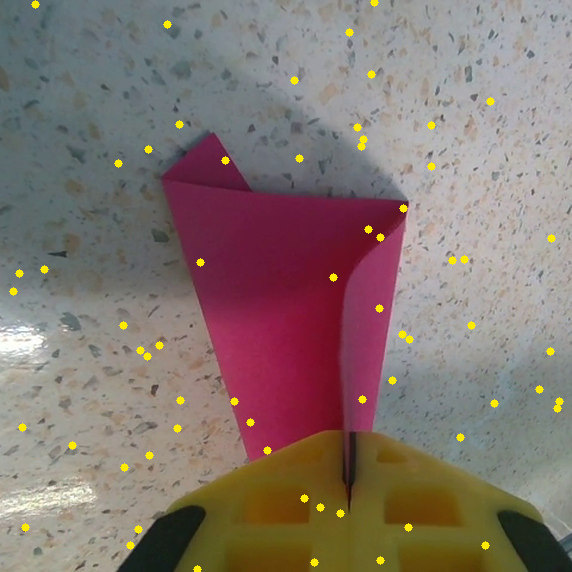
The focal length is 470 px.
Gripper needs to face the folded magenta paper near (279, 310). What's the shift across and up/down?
left 0.020 metres, up 0.010 metres

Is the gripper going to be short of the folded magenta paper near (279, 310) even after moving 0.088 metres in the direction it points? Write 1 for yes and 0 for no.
0

